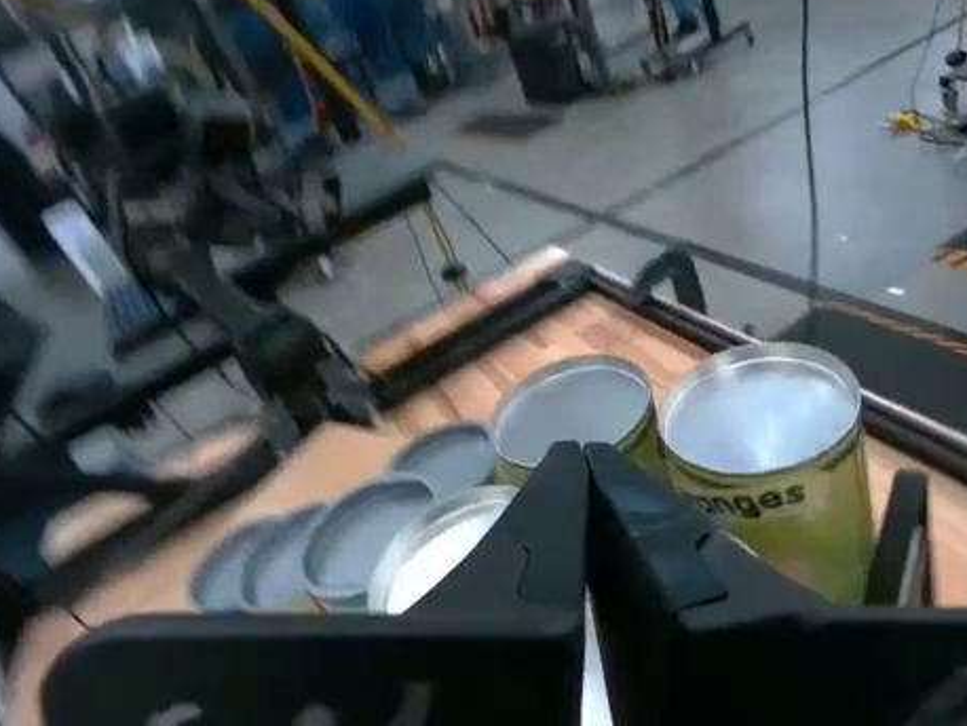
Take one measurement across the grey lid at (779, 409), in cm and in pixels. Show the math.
Actual size ≈ 6.6 cm
Endpoints: (661, 409), (858, 409)
Apparent size = 858 − 661 = 197 px
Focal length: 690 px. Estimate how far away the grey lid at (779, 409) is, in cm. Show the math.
Depth = focal length × actual size ÷ apparent size = 690 × 6.6 ÷ 197 = 23.1 cm
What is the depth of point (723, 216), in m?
3.019
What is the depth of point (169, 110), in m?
0.550
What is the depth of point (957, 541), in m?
0.439
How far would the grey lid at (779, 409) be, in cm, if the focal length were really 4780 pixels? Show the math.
Depth = focal length × actual size ÷ apparent size = 4780 × 6.6 ÷ 197 = 160.1 cm
